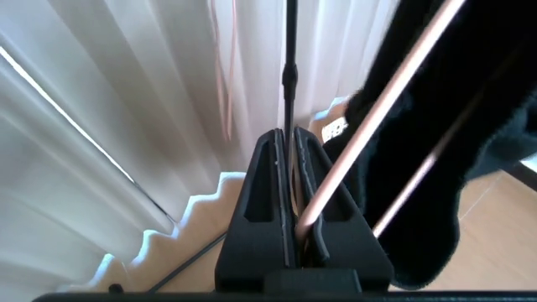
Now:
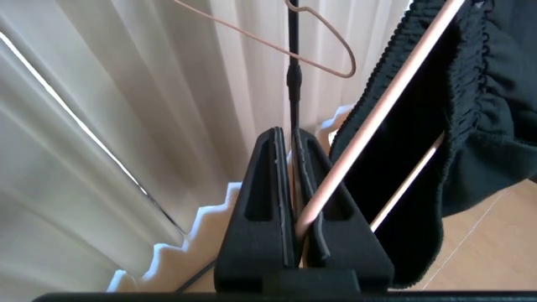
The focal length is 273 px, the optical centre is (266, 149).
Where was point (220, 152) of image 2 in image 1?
[212, 142]
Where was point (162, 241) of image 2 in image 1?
[151, 227]
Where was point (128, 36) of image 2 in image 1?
[117, 24]
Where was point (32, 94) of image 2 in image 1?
[12, 83]
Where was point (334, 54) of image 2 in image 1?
[333, 47]
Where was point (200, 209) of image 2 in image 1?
[191, 198]
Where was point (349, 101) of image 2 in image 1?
[345, 91]
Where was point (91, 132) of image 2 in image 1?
[78, 123]
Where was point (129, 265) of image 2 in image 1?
[118, 251]
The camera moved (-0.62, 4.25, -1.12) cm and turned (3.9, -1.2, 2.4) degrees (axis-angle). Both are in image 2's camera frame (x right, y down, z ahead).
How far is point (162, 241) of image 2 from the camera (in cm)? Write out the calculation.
In image 1: (151, 227)
Lens distortion: small
Corrected for the turn = (151, 227) rotated by (-3.9, 1.2, -2.4) degrees = (159, 252)
Disparity in y = 252 − 241 = 11 px
Pixels from centre = 252 − 149 = 103 px
Depth = (focal length × move down − pixels from centre × move ahead) / disparity = (273 × 4.25 − 103 × (-1.12)) / 11 = (1160.25 − (-115.36)) / 11 = 1275.61 / 11 = 116.0 cm
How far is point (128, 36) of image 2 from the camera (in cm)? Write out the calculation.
In image 1: (117, 24)
Lens distortion: small
Corrected for the turn = (117, 24) rotated by (-3.9, 1.2, -2.4) degrees = (124, 53)
Disparity in y = 53 − 36 = 17 px
Pixels from centre = 53 − 149 = -96 px
Depth = (focal length × move down − pixels from centre × move ahead) / disparity = (273 × 4.25 − (-96) × (-1.12)) / 17 = (1160.25 − 107.52) / 17 = 1052.73 / 17 = 61.9 cm
